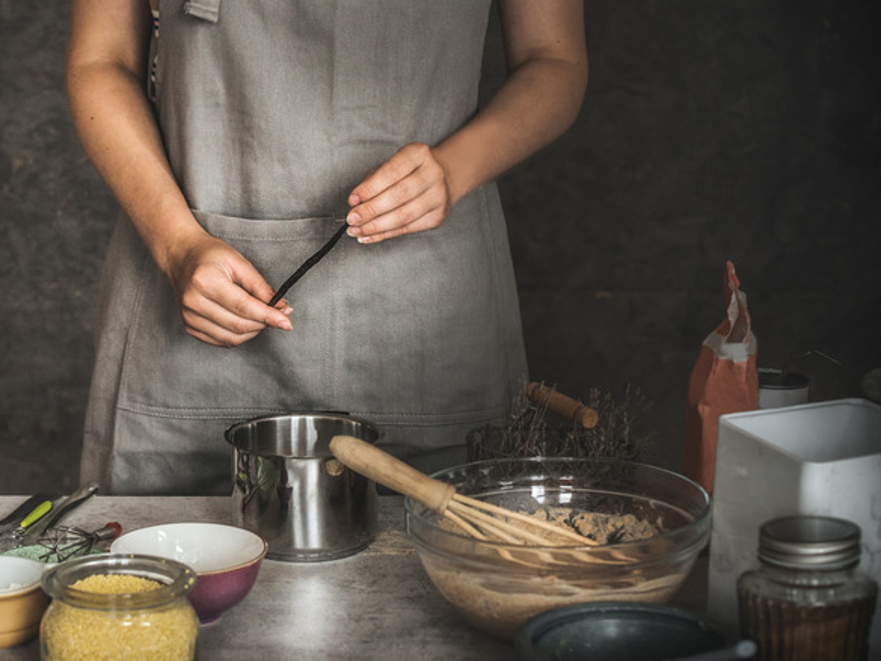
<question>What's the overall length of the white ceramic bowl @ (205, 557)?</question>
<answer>~0.12 m</answer>
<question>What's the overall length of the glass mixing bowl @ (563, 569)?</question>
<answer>~0.23 m</answer>
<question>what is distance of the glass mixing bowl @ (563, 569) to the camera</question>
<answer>~1.36 m</answer>
